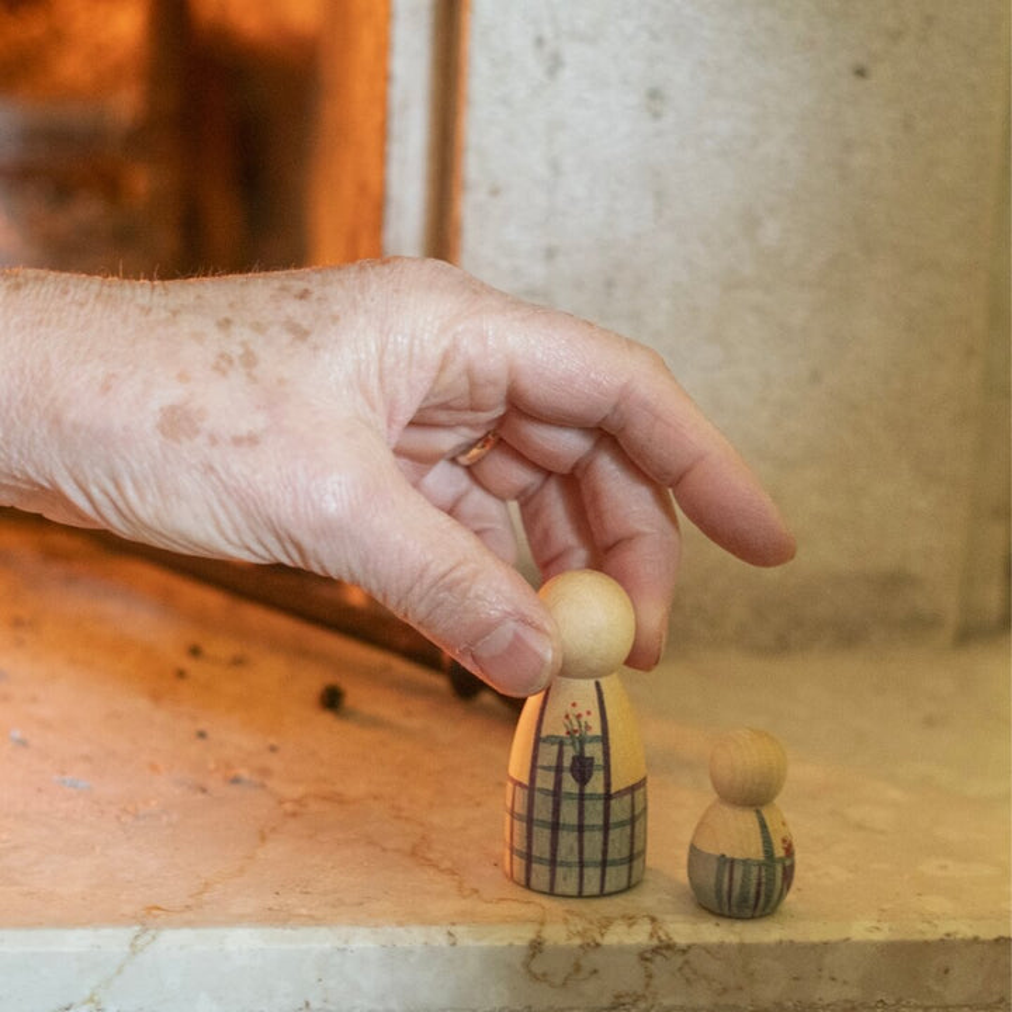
> How long is the small wooden figure @ (579, 755) in reality?
A) 3.2 cm
B) 1.5 cm
C) 6.8 cm
C)
> Give me the depth of the small wooden figure @ (579, 755).
A) 133.4 cm
B) 44.5 cm
C) 77.0 cm
D) 25.7 cm
B)
> To pick up the small wooden figure @ (579, 755), how wide is it across?
A) 1.4 cm
B) 11.7 cm
C) 2.8 cm
D) 5.7 cm
C)
